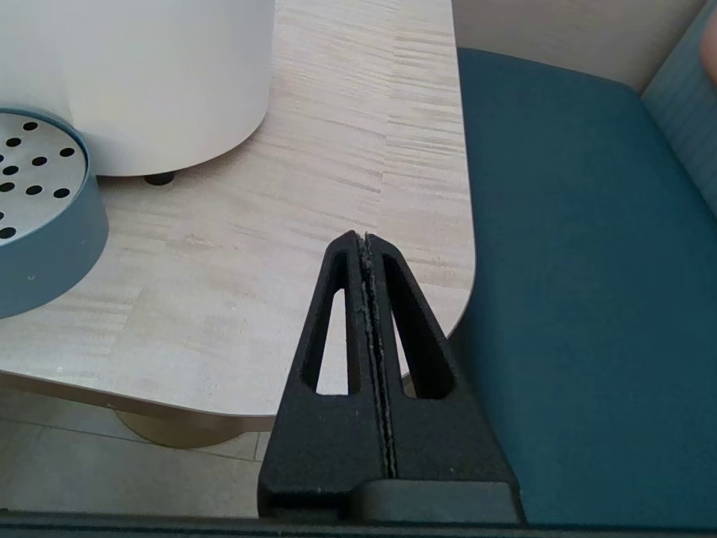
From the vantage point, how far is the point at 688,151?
3.005 ft

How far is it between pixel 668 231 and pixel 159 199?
0.73 metres

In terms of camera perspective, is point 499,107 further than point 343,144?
Yes

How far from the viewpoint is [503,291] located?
62.5 cm

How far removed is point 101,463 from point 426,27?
34.96 inches

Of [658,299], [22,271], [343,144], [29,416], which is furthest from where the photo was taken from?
[29,416]

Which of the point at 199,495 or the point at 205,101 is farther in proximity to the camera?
the point at 199,495

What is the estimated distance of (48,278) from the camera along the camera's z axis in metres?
0.23

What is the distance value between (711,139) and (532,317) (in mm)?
550

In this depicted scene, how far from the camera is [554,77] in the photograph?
39.63 inches

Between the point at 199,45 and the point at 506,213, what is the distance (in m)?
0.56

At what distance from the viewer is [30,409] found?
91.9cm

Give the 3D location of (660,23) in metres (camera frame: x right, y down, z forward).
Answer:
(0.625, -0.511, 1.053)

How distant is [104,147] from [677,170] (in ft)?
3.02

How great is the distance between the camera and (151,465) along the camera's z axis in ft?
2.80

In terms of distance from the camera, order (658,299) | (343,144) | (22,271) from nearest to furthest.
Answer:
(22,271) → (343,144) → (658,299)

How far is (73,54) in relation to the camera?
0.23m

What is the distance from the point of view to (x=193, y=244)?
0.28 m

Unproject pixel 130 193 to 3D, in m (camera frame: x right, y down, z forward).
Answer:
(-0.148, -0.049, 0.298)

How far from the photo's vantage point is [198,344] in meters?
0.23

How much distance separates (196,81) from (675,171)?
0.87m

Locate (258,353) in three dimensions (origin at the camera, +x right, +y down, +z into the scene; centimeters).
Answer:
(-5.0, 4.2, 23.7)

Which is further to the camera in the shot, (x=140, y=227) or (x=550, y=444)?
(x=550, y=444)
